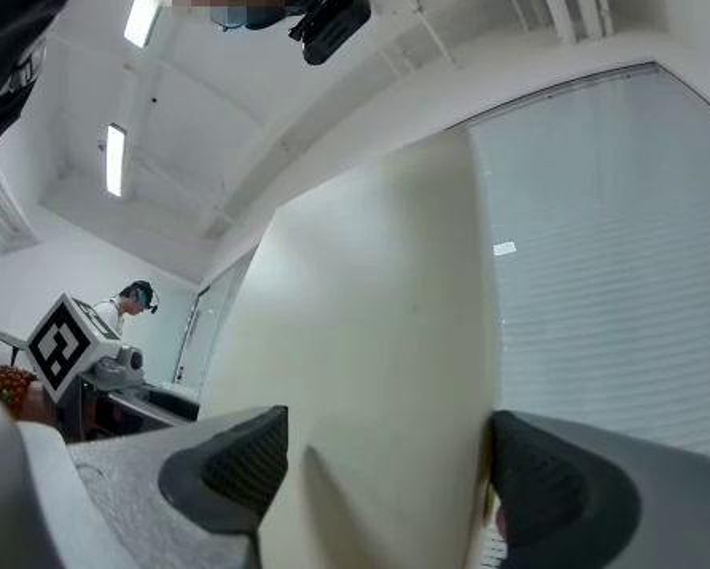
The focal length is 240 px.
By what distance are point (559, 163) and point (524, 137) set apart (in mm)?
215

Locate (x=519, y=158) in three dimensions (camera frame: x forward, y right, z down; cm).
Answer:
(69.3, 57.8, -46.2)

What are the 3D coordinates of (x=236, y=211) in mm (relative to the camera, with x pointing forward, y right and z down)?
(3560, -1869, -1154)

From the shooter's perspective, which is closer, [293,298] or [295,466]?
[295,466]

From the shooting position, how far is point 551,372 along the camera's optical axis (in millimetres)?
411

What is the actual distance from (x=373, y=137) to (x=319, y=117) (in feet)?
3.59

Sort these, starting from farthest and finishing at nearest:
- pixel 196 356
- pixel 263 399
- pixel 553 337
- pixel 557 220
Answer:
1. pixel 196 356
2. pixel 557 220
3. pixel 553 337
4. pixel 263 399

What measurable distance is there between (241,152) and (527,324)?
3298 mm

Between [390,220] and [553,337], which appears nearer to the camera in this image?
[390,220]

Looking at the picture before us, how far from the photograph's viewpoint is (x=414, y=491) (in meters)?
0.07

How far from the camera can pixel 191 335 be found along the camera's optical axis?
3411 millimetres

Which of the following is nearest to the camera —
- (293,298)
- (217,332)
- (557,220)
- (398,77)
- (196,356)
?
(293,298)

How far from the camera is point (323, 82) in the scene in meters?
1.88

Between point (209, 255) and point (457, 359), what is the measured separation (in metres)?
5.26

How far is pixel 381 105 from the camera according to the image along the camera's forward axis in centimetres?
174.9

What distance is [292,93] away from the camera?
6.562 feet

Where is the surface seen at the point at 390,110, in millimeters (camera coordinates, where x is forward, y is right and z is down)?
(1574, 243, -1302)

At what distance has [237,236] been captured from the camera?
10.321 ft

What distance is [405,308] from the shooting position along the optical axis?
10.5 centimetres

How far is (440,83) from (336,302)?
74.56 inches

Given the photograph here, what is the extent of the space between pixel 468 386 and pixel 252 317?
0.439ft

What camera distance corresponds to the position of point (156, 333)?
342.6 cm

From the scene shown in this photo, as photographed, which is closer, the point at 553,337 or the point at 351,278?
the point at 351,278
